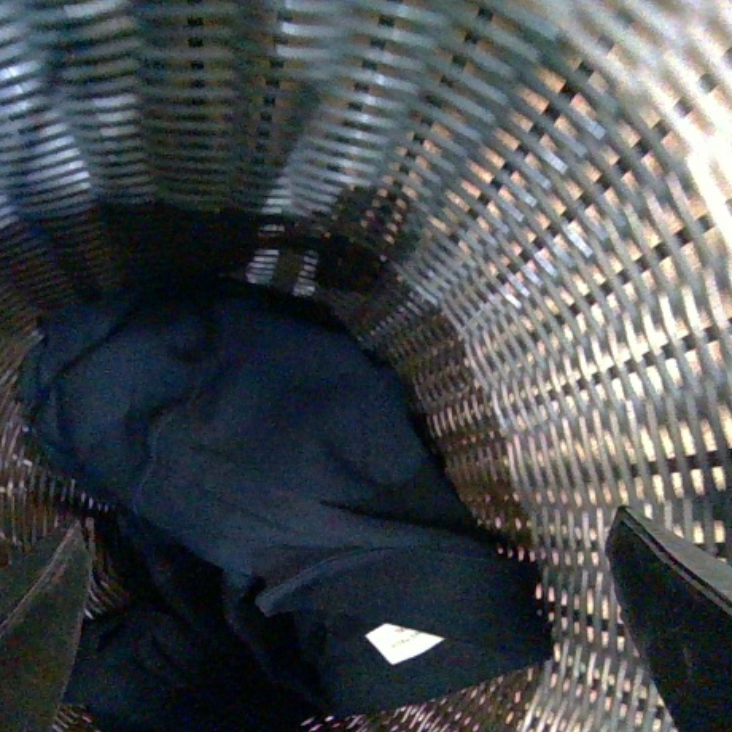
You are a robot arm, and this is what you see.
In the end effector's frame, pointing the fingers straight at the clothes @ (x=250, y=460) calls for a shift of 2.4 centimeters to the left and 12.5 centimeters down.
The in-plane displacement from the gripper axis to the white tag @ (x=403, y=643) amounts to 5.9 centimeters to the right and 22.6 centimeters down.
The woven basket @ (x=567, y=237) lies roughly 18.2 centimeters from the fingertips.
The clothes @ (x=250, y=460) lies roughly 22.6 centimeters from the fingertips.
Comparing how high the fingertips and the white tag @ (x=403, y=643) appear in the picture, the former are higher.
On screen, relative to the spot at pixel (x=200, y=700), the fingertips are higher.
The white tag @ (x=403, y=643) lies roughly 28.0 centimeters from the fingertips.
